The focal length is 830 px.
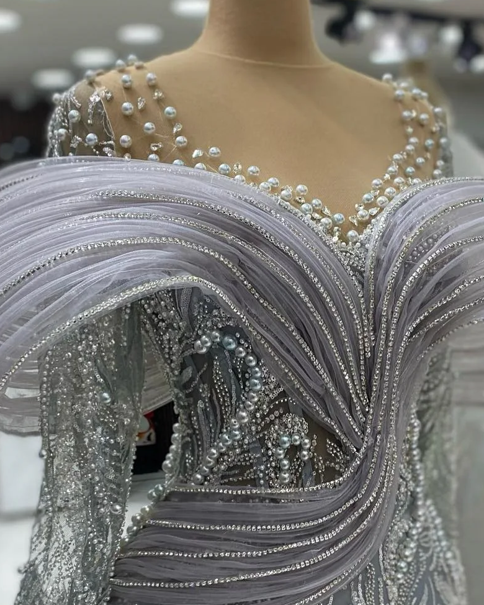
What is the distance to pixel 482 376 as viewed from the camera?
1128 mm

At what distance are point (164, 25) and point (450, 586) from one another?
1.41 metres

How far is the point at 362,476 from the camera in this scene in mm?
726

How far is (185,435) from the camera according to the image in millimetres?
799

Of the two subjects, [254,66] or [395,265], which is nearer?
[395,265]

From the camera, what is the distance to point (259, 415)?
2.46 feet

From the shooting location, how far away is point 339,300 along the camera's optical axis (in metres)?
0.73

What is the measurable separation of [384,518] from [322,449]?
0.27ft

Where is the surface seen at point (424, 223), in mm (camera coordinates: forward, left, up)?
(750, -164, 70)

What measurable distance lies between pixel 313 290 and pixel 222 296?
0.08 metres

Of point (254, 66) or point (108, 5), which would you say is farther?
point (108, 5)

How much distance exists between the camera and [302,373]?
2.38ft

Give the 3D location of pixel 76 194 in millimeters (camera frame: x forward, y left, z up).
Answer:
(718, 141, 91)

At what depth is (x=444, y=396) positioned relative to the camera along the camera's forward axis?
0.93 metres

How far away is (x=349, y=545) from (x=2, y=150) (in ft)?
5.18

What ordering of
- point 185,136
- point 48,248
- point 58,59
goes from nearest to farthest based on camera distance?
point 48,248
point 185,136
point 58,59

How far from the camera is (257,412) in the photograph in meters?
0.75

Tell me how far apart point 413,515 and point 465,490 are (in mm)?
985

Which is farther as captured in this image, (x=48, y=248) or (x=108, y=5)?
(x=108, y=5)

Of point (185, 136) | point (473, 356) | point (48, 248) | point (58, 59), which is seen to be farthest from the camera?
point (58, 59)

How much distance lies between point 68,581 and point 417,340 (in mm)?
393

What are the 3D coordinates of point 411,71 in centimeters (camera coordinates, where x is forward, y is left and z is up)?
(204, -41, 55)

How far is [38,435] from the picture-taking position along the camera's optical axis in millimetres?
903
